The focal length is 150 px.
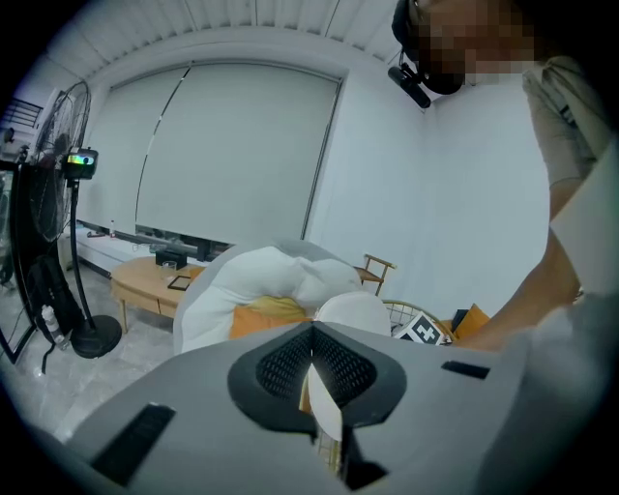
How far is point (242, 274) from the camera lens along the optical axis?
0.452m

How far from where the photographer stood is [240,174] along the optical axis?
1097mm

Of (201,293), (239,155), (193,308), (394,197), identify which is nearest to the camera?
(193,308)

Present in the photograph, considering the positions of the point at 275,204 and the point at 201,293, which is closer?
the point at 201,293

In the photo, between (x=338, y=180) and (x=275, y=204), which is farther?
(x=275, y=204)

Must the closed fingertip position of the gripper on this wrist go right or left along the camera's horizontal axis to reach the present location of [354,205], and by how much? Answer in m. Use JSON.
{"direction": "right", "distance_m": 0.357}

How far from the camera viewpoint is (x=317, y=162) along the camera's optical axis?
1.199m

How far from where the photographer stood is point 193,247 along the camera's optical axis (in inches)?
52.63

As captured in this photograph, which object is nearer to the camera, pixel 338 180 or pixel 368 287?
pixel 338 180

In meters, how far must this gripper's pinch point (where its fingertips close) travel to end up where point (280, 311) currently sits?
0.456

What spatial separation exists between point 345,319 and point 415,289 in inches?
49.59

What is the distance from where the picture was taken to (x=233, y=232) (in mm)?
1169

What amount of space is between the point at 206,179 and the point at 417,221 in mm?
2031

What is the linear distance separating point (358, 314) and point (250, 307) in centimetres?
35.5

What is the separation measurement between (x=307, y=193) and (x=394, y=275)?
3.773 ft

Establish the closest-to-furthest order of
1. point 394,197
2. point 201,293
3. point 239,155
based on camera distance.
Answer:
point 201,293 → point 239,155 → point 394,197

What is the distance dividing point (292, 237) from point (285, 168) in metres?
0.605

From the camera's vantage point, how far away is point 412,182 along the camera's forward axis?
3.915 feet

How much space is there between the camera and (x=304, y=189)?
3.997 ft

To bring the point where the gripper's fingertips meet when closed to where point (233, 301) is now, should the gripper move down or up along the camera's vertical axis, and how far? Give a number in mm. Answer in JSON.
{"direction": "down", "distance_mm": 131}

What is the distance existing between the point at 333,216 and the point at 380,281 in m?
0.605

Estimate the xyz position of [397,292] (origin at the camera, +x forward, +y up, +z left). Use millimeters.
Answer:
(1370, -480, -921)

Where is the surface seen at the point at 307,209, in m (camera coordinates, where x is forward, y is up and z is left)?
(1.253, 0.333, 0.025)

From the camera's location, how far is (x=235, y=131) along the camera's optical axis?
101.2 centimetres

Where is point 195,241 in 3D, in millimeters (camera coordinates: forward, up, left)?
(1412, 68, 1298)

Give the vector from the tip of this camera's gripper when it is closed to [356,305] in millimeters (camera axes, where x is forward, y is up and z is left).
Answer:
(262, -108, -119)

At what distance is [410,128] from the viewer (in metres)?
1.099
